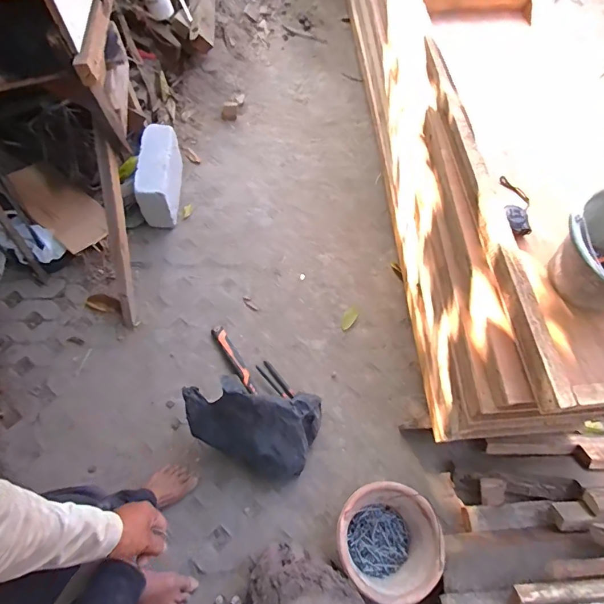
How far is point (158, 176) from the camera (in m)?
1.375
